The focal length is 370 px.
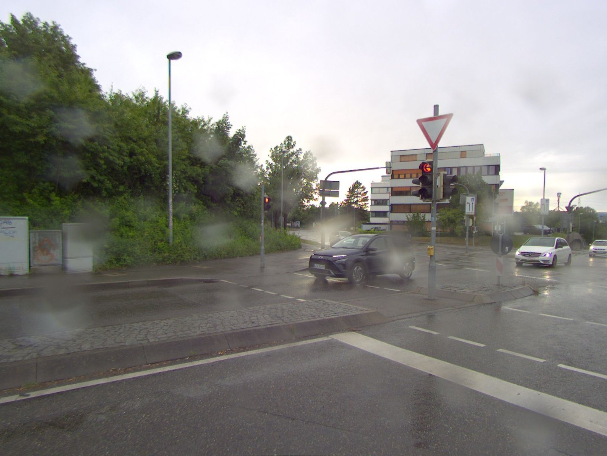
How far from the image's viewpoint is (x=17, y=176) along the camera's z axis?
42.8ft

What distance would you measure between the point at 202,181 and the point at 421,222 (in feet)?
173

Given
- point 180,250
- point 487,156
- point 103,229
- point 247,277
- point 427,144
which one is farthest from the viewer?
point 487,156

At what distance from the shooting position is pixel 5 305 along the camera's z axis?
992 centimetres

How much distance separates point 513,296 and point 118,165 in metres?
16.1

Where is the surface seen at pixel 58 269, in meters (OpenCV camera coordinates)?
(-7.18, 1.16, 10.73)

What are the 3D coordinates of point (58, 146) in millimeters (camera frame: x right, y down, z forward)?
(-9117, -2922, 13702)

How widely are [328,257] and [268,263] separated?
371cm

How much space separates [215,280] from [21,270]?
5.36 m

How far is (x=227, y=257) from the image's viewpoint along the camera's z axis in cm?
1748

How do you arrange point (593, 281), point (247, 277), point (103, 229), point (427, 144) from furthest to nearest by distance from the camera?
1. point (103, 229)
2. point (593, 281)
3. point (247, 277)
4. point (427, 144)

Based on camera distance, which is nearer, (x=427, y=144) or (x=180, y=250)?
(x=427, y=144)

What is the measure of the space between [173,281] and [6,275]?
4.47 m

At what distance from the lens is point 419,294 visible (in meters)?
8.72

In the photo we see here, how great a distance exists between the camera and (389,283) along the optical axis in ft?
35.7

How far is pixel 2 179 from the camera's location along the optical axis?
1240cm

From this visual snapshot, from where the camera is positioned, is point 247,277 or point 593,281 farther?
point 593,281

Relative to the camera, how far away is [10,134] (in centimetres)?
1244

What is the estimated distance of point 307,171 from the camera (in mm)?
47149

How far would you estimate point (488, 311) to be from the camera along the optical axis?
10359 millimetres

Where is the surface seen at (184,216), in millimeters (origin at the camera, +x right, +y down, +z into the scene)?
(-6090, -593, 18989)

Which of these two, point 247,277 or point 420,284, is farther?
point 247,277

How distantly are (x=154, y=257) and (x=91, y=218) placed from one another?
2699 mm
